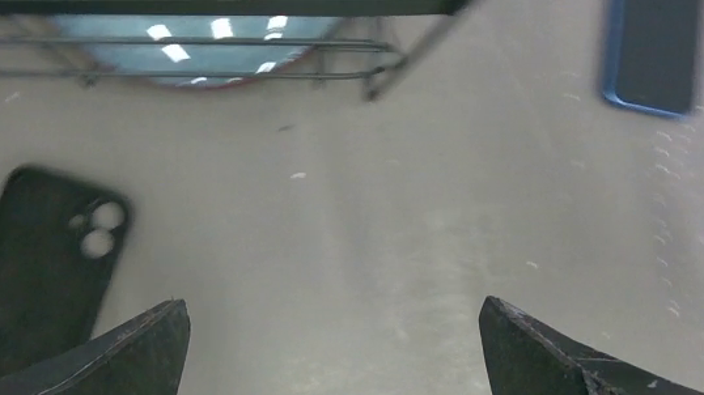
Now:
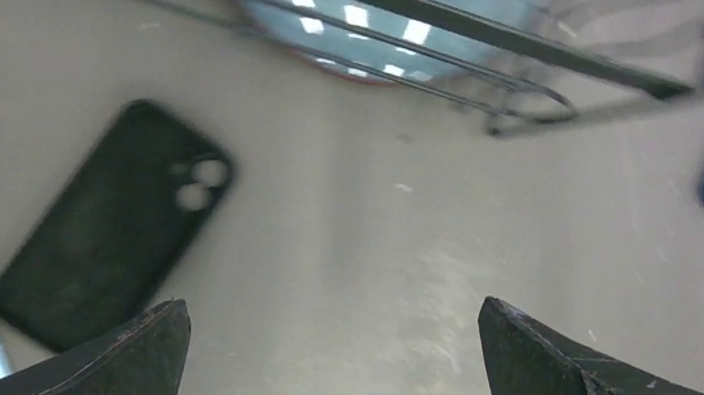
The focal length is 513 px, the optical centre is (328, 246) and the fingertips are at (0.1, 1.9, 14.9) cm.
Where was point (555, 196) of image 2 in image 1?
[451, 138]
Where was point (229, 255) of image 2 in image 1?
[149, 288]
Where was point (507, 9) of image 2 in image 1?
out of view
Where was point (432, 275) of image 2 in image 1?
[356, 252]
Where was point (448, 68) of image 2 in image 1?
[297, 50]
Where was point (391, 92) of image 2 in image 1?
[258, 88]
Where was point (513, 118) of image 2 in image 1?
[382, 74]
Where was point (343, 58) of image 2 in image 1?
[194, 71]
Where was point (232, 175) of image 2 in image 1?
[129, 213]
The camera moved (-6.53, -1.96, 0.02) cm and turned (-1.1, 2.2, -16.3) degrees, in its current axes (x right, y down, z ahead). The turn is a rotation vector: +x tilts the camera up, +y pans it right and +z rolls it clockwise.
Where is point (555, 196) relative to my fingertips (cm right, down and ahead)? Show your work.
Match in image 1: (451, 138)
Lens distortion: small
Corrected for the turn = (451, 138) rotated by (1.1, -2.2, 16.3) degrees = (457, 165)
Shift in x = 457 - 555 = -98 px
Pixels from centre = 457 - 328 = 129 px
Depth = (focal length * move right - pixels from centre * move ahead) / shift = (513 * (-6.53) - 129 * 0.02) / (-98) = (-3349.89 - 2.58) / (-98) = -3352.47 / (-98) = 34.2 cm
Right of the camera = (x - centre x) * depth / focal length = (555 - 328) * 34.2 / 513 = 15.1 cm
Down from the camera = (y - centre y) * depth / focal length = (196 - 246) * 34.2 / 513 = -3.3 cm
From the fingertips = (right, down, depth) - fingertips = (15.1, -3.3, 34.2) - (0.1, 1.9, 14.9) = (15.0, -5.2, 19.3) cm
Is that point where the fingertips would close? no
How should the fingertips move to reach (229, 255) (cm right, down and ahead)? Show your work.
Match in image 1: (149, 288)
Lens distortion: small
Corrected for the turn = (149, 288) rotated by (1.1, -2.2, 16.3) degrees = (124, 223)
Shift in x = 124 - 229 = -105 px
Pixels from centre = 124 - 328 = -204 px
Depth = (focal length * move right - pixels from centre * move ahead) / shift = (513 * (-6.53) - (-204) * 0.02) / (-105) = (-3349.89 - (-4.08)) / (-105) = -3345.81 / (-105) = 31.9 cm
Right of the camera = (x - centre x) * depth / focal length = (229 - 328) * 31.9 / 513 = -6.2 cm
Down from the camera = (y - centre y) * depth / focal length = (255 - 246) * 31.9 / 513 = 0.6 cm
From the fingertips = (right, down, depth) - fingertips = (-6.2, 0.6, 31.9) - (0.1, 1.9, 14.9) = (-6.3, -1.3, 17.0) cm
Is that point where the fingertips would close? no
